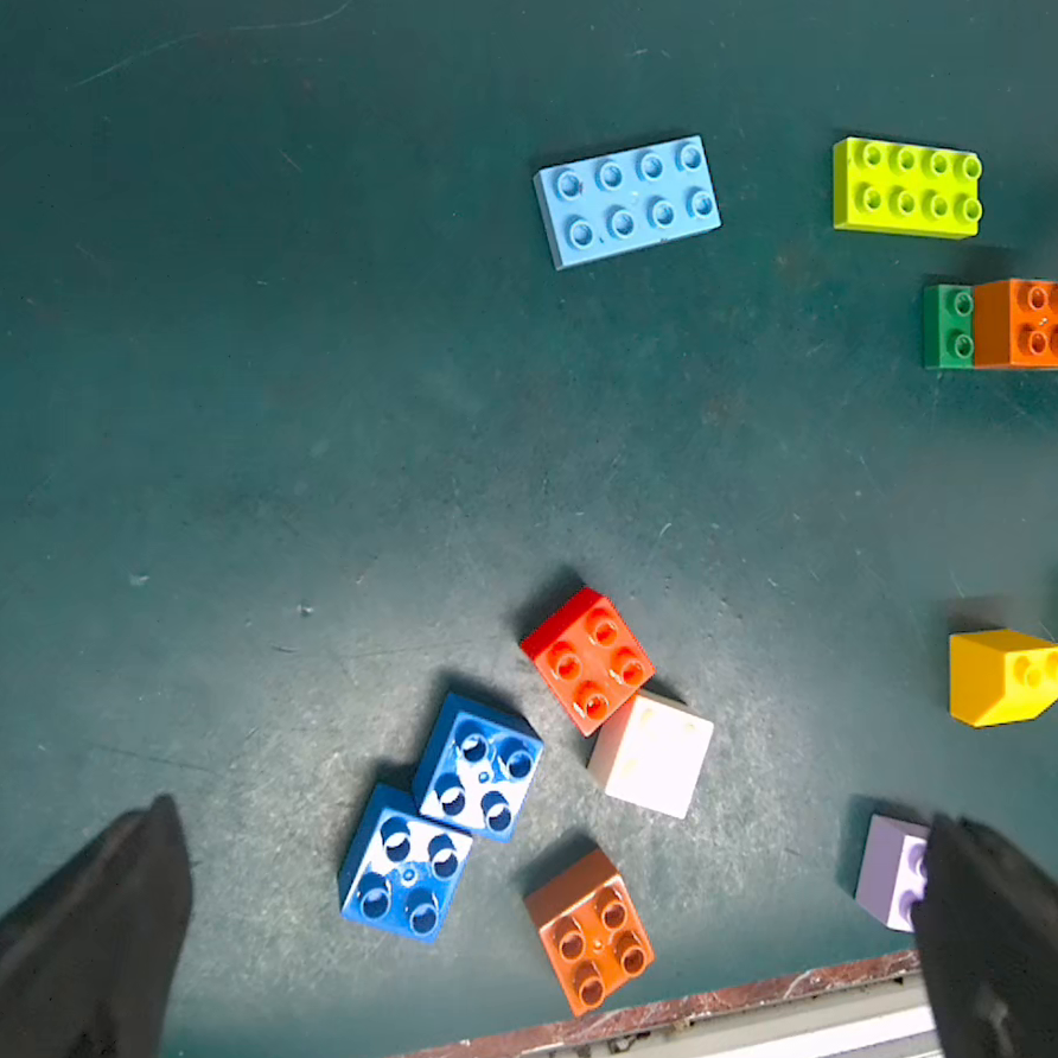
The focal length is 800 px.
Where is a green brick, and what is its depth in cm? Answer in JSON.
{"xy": [948, 326], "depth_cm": 31.5}
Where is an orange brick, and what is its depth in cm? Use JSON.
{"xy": [1027, 323], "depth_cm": 30.2}
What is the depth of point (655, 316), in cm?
28.7
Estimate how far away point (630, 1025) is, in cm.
28.7
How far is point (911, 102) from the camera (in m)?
0.32
